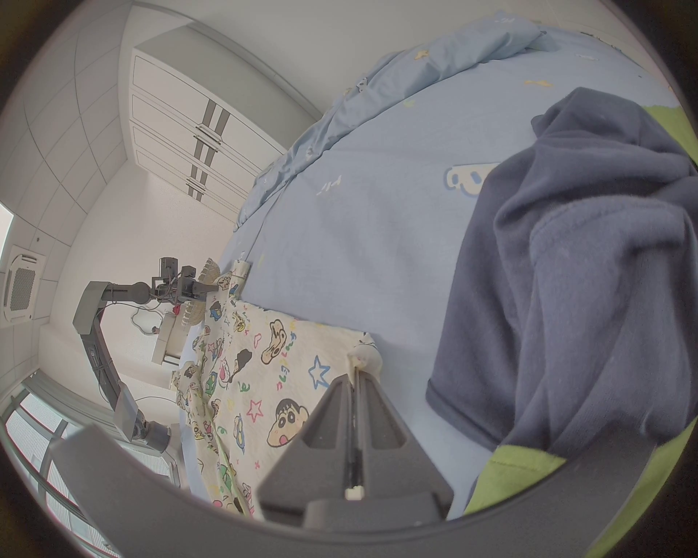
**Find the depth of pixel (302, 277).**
Roughly 21.0 cm from the viewpoint.

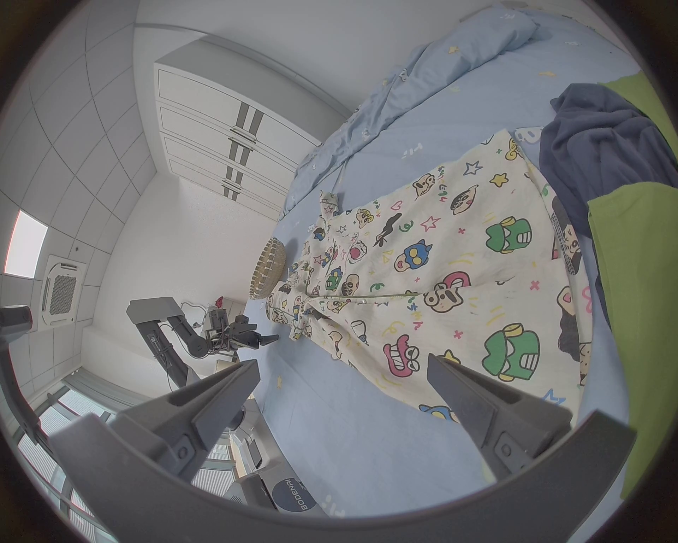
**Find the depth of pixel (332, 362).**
Roughly 28.4 cm from the viewpoint.

